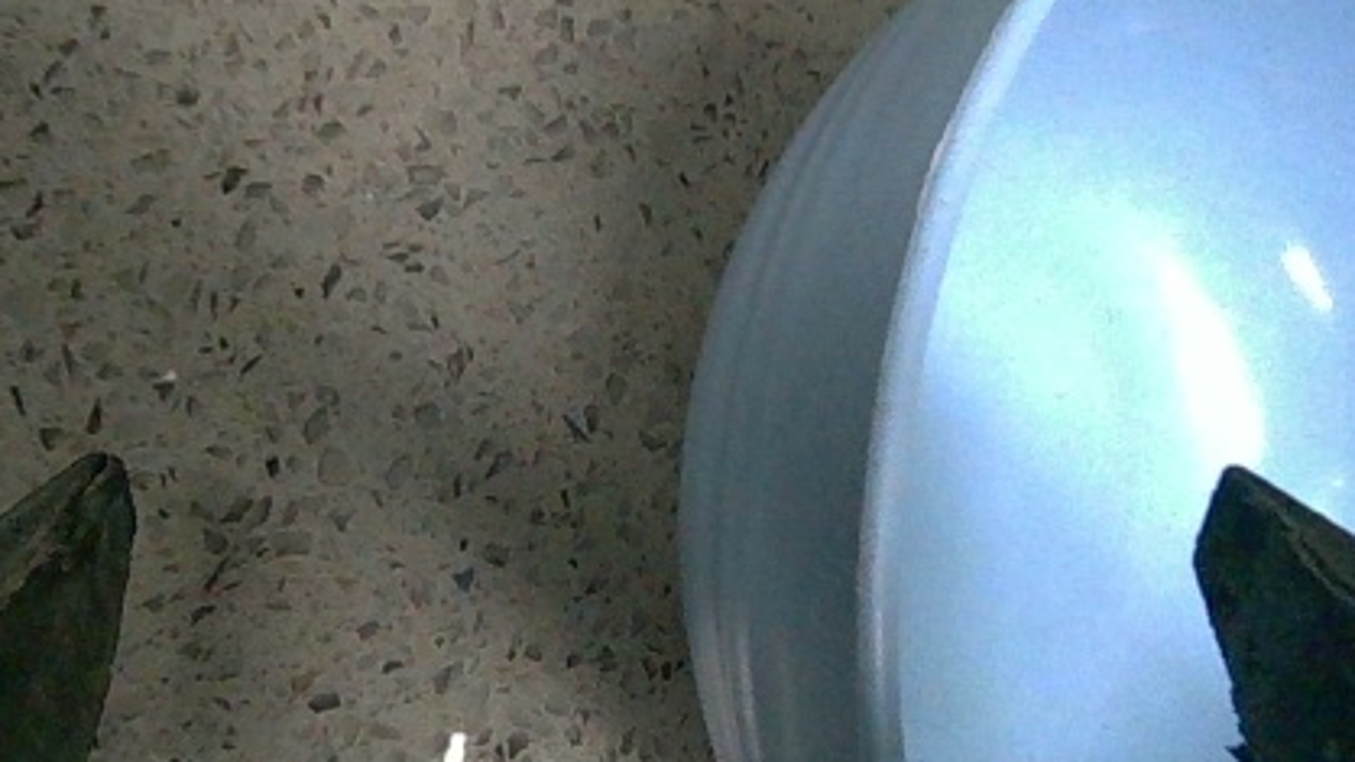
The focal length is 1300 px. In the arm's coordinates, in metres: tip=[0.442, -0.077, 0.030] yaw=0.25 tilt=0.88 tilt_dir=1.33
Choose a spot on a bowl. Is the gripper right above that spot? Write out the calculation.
Bowl: pixel (1184, 355)
Going straight down, the gripper lands at: (664, 506)
Gap right in the picture ≈ 0.105 m
Gap up in the picture ≈ 0.025 m
Picture right, in the arm's axes = (cos(yaw), sin(yaw)) = (cos(0.25), sin(0.25)) = (0.969, 0.247)
Picture up, in the arm's axes = (-sin(yaw), cos(yaw)) = (-0.247, 0.969)
Move = gap right × picture right + gap up × picture up = 0.105 × (0.969, 0.247) + 0.025 × (-0.247, 0.969) = (0.096, 0.050) m
Goal = tip + move = (0.442, -0.077) + (0.096, 0.050) = (0.538, -0.027) m
Distance to move = √(0.096² + 0.050²) = 0.108 m
Lined up (within 0.02 m)? 0.108 ≥ 0.02, so no
